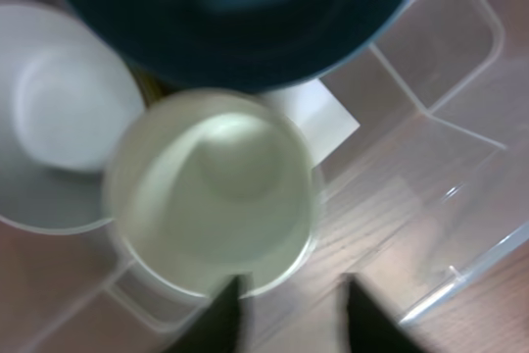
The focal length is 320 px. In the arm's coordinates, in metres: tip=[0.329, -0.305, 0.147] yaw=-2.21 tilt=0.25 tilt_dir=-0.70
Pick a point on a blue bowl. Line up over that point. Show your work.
Blue bowl: at (250, 45)
Spot straight below the gripper: (283, 180)
Offset right in the image ≈ -0.020 m
Offset up in the image ≈ 0.091 m
Image right, in the arm's axes = (cos(yaw), sin(yaw)) = (cos(-2.21), sin(-2.21)) = (-0.597, -0.803)
Image up, in the arm's axes = (-sin(yaw), cos(yaw)) = (0.803, -0.597)
Move = offset right × image right + offset up × image up = -0.020 × (-0.597, -0.803) + 0.091 × (0.803, -0.597) = (0.085, -0.038) m
New position = tip + move = (0.329, -0.305) + (0.085, -0.038) = (0.414, -0.343) m
Distance to move = √(0.085² + (-0.038)²) = 0.093 m
Lined up to begin with (within 0.02 m)? 0.093 ≥ 0.02, so no
